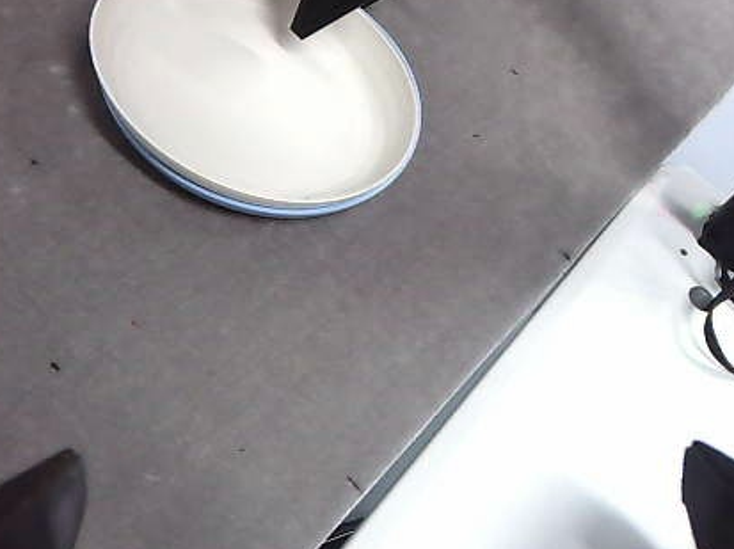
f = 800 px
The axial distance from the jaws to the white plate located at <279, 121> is 406 millimeters.
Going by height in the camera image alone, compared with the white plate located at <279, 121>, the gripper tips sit lower.
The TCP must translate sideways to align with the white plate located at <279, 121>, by 68 millimeters left.
